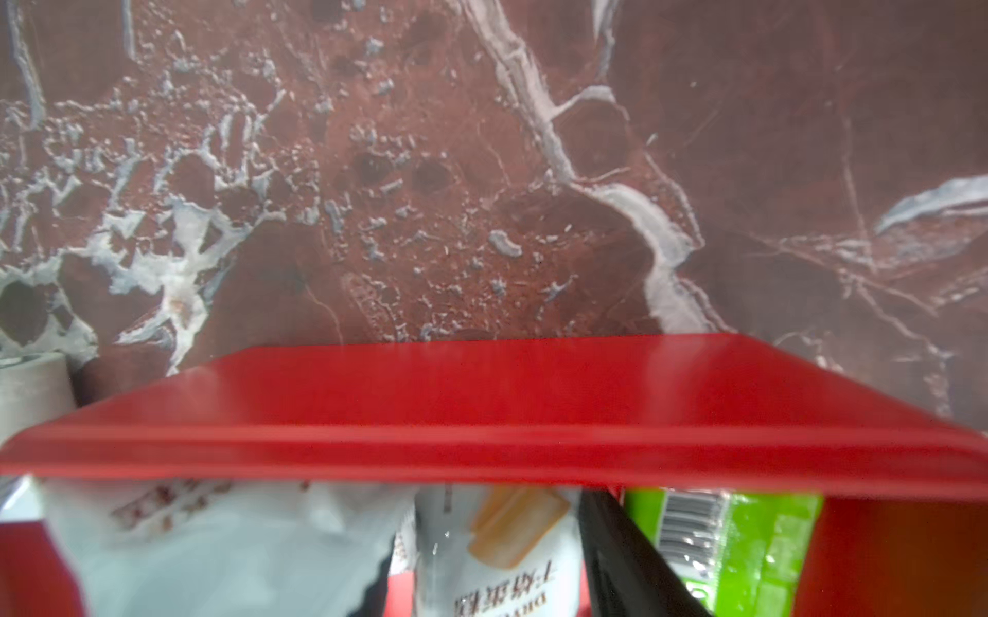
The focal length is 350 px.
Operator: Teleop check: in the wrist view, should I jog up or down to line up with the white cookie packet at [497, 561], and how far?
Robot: Down by 0.011 m
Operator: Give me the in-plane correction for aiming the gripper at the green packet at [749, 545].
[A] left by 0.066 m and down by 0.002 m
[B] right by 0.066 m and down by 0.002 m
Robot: B
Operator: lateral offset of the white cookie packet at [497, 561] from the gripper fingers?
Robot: Right by 0.003 m
